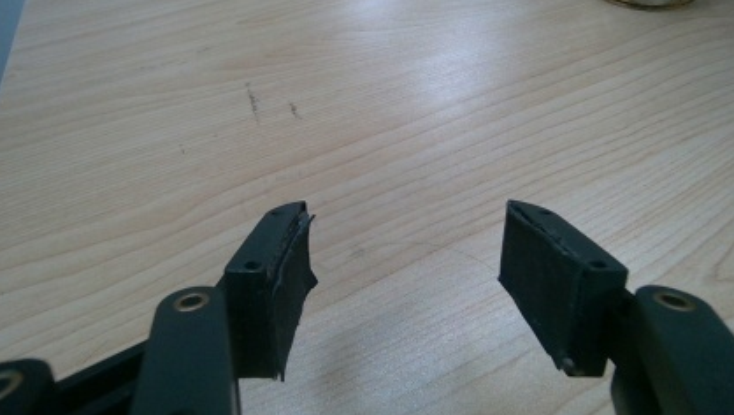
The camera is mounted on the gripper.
So how far away from us is point (666, 312) in this picture? Answer in cm.
Answer: Around 6.2 cm.
What's farther from the viewpoint: point (62, 162) or point (23, 102)?
Answer: Point (23, 102).
What is the true 3D distance from point (666, 312) to point (562, 401)? Answer in cm.
Answer: Around 7.4 cm.
whether point (276, 36) is farther from the viewer than point (562, 401)
(yes/no)
Answer: Yes.
Report the point-to-point distance between point (494, 145) and point (276, 36). Answer in cm.
Answer: Around 17.5 cm.
Point (494, 145) vs point (445, 364): is the first one farther from the camera? (yes/no)
Answer: Yes.
